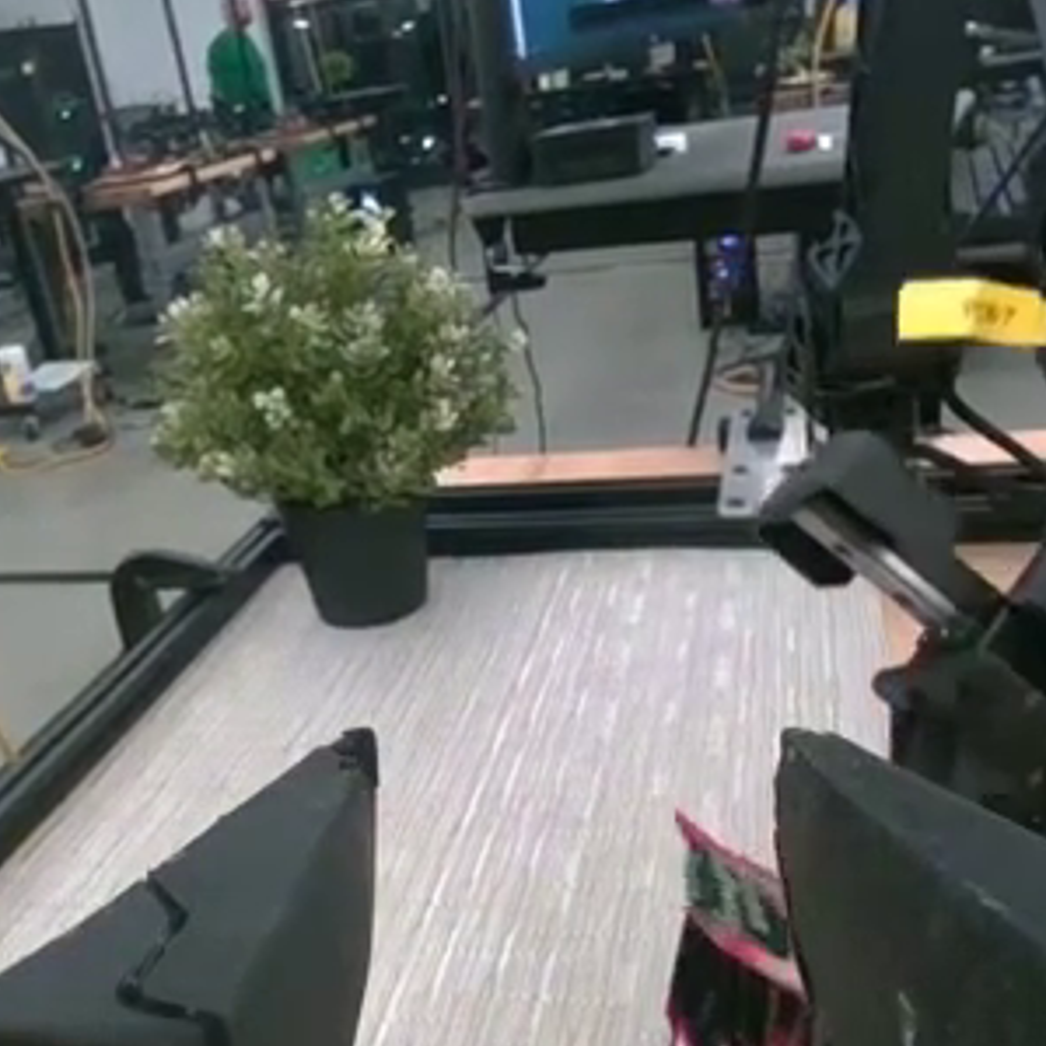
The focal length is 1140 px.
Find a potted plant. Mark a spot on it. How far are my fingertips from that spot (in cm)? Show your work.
Where the fingertips would meet: at (565, 764), depth: about 11.0 cm
Potted plant: at (337, 383), depth: about 53.2 cm
Forward = object depth - fingertip depth = 53.2 - 11.0 = 42.2 cm
Right of the fingertips: about -6.7 cm
Down from the fingertips: about -10.5 cm
Total distance = sqrt(forward^2 + right^2 + down^2) = sqrt(42.2^2 + (-6.7)^2 + (-10.5)^2) = 44.0 cm
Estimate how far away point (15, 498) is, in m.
3.71
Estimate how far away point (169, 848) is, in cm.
47.0
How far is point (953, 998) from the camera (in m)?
0.07
